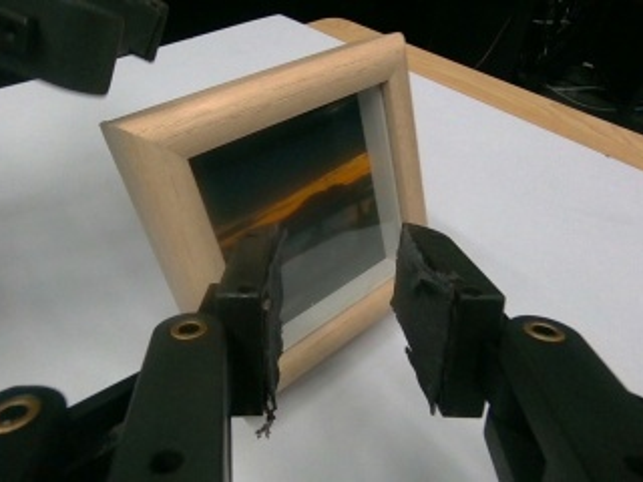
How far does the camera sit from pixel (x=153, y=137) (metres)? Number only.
0.124

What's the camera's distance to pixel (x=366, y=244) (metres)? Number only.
0.194

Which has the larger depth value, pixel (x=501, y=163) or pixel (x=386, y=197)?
pixel (x=501, y=163)

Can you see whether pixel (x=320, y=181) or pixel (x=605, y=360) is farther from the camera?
pixel (x=605, y=360)

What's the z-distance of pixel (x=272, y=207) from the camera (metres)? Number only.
0.159

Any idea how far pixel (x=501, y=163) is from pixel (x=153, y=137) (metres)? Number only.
0.270

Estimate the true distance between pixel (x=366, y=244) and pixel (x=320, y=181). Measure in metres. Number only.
0.040

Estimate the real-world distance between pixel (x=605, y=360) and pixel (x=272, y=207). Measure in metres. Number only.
0.175

